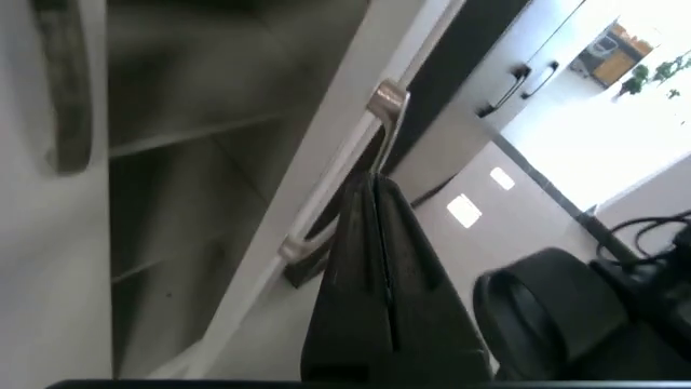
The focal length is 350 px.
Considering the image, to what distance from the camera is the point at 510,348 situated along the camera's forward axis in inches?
13.40

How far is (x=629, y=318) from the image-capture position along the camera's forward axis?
1.067ft

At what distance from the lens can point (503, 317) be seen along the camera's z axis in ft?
1.155

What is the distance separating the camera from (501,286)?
1.191 ft
